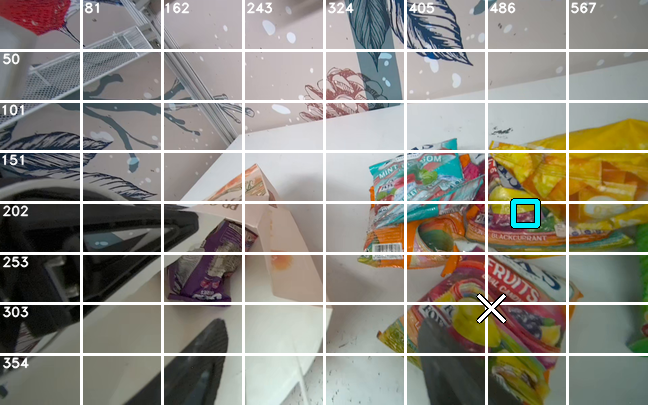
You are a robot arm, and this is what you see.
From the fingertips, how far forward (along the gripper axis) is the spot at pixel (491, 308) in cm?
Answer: roughly 6.6 centimetres
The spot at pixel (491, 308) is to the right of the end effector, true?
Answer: yes
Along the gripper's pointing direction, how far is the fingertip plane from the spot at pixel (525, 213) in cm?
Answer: roughly 12.8 centimetres
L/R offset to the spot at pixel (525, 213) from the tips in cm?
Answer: right 20.0 centimetres
